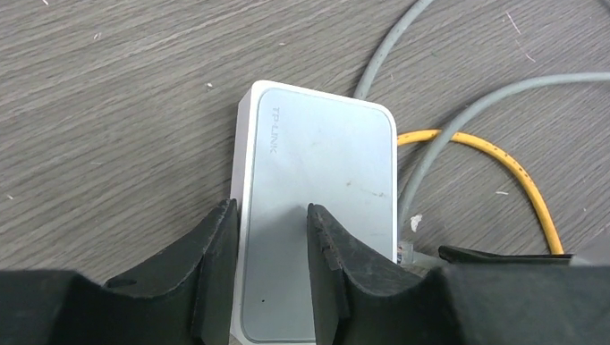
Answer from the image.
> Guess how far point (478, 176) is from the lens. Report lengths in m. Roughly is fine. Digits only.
0.24
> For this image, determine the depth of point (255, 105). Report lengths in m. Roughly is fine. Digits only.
0.15
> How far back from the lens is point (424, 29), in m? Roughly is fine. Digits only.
0.23
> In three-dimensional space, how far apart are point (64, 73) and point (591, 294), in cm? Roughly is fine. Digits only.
18
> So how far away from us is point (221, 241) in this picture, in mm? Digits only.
102
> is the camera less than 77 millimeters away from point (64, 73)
no
